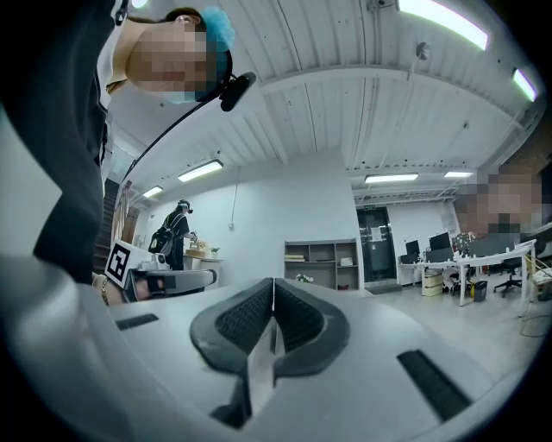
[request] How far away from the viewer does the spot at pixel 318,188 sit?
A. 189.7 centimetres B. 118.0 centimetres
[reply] A.
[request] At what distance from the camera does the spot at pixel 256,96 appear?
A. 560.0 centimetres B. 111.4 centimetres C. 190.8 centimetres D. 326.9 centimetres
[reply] B.
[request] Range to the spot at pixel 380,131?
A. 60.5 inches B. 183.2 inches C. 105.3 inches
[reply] A.
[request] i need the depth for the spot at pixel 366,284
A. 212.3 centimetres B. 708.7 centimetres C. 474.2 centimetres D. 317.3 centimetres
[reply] D.
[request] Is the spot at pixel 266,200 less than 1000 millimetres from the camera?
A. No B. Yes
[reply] A.
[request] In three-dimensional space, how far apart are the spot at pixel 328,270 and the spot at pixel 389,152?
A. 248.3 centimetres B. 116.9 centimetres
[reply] A.
